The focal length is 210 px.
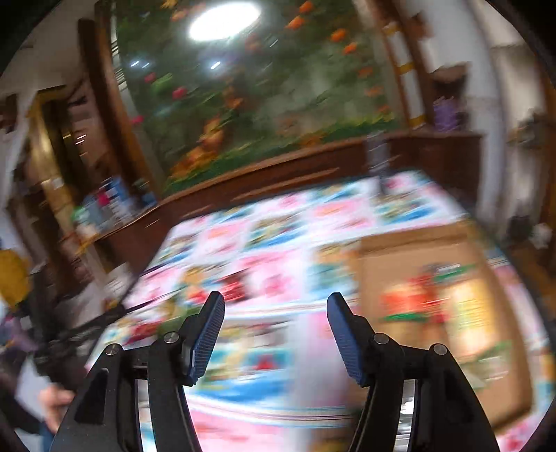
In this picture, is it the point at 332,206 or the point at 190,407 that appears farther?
the point at 332,206

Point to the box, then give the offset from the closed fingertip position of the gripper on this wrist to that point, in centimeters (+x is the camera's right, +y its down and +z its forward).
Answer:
(410, 257), offset (20.7, -1.0, 15.0)

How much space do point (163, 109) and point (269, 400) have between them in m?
1.554

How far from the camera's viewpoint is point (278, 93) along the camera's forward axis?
41.69 inches

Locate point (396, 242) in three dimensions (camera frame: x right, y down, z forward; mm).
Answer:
(188, 3, 291)

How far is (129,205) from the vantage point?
1.329 meters

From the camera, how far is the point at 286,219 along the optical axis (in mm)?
503

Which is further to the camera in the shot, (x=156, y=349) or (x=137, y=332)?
(x=137, y=332)

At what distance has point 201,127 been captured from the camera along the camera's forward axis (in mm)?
1160

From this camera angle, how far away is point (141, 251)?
1.423m

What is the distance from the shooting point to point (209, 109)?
1.093 meters

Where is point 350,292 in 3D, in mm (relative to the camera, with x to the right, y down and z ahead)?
(104, 73, 276)

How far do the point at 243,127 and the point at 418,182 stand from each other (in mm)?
1068

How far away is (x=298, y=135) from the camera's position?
1.190 meters

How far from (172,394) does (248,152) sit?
4.504 feet

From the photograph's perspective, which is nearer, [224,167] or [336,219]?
[336,219]

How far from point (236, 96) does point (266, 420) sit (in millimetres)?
1384

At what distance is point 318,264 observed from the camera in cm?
34.5
